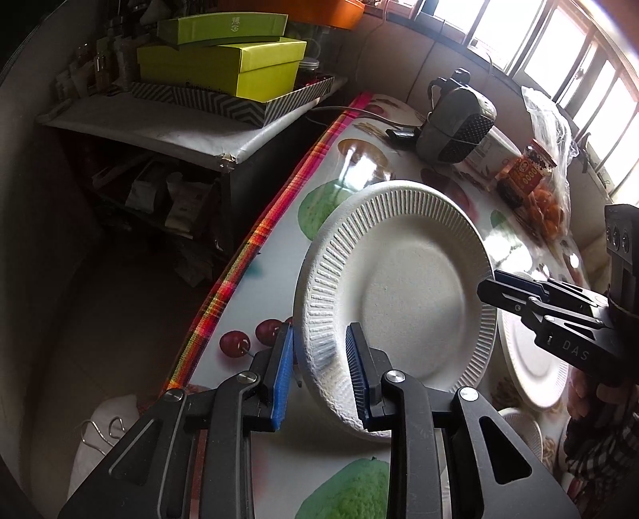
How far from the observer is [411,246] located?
16.1cm

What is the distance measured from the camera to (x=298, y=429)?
0.123 metres

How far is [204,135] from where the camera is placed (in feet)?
0.791

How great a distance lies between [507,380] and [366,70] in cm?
66.4

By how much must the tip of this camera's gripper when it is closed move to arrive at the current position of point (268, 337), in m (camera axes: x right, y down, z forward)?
(-0.030, 0.008, 0.016)

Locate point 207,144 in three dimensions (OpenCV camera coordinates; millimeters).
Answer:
(-126, -140, 233)

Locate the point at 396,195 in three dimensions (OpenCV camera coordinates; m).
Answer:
(0.051, -0.047, 0.148)

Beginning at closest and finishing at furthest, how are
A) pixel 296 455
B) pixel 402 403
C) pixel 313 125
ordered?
1. pixel 402 403
2. pixel 296 455
3. pixel 313 125

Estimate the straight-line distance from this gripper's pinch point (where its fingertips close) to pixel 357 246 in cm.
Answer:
5.3

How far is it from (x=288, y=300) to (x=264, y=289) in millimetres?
18

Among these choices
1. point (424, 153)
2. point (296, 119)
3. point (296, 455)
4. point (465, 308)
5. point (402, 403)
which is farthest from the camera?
point (296, 119)

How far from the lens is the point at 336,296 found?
130 millimetres

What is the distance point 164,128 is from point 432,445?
0.379m

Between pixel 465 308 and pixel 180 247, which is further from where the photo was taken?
pixel 180 247

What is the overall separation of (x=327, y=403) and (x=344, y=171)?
21.8 cm

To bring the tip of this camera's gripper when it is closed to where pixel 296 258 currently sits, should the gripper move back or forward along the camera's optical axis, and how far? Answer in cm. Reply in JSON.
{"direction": "forward", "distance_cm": 4.9}

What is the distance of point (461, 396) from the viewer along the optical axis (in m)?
0.065

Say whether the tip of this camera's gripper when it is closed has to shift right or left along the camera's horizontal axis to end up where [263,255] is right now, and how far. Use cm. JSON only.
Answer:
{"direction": "left", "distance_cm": 3.9}

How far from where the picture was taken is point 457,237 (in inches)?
6.73

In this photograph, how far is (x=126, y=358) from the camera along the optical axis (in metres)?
0.561

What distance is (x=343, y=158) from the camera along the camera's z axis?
25.6 centimetres

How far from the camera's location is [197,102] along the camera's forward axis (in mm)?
259

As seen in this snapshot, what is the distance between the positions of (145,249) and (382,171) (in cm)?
83.5

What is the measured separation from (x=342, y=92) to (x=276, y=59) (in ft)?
1.095

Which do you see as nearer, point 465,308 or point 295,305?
point 295,305

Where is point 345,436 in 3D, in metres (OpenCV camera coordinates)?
(0.017, 0.104, 0.126)
